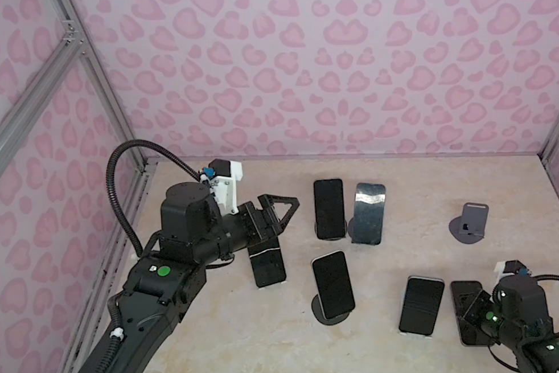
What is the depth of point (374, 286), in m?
0.975
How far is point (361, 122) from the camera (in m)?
1.173
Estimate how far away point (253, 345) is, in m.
0.889
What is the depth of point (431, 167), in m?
1.216
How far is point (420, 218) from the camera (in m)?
1.095
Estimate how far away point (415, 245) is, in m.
1.044
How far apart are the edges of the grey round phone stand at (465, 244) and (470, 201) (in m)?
0.108
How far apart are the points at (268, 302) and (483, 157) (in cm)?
74.1
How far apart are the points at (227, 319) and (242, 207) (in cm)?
38.6
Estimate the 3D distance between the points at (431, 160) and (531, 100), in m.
0.303
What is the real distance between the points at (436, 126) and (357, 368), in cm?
68.2
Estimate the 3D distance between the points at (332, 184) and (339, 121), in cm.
25.1
